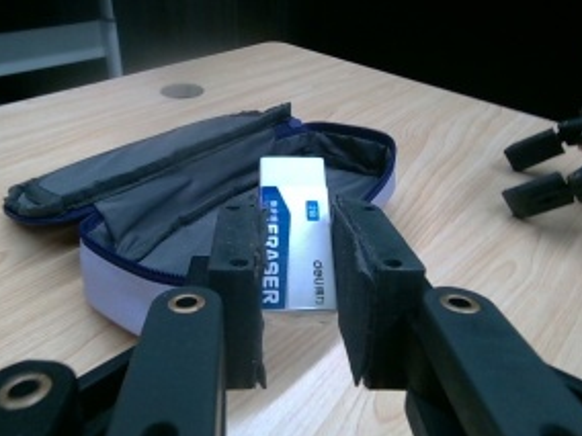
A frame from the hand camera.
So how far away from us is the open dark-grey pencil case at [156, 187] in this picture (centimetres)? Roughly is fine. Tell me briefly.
Depth: 28 cm.
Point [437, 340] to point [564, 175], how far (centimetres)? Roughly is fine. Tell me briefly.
roughly 40 cm
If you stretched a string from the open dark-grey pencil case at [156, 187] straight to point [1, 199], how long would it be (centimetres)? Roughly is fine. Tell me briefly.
Just about 13 cm.
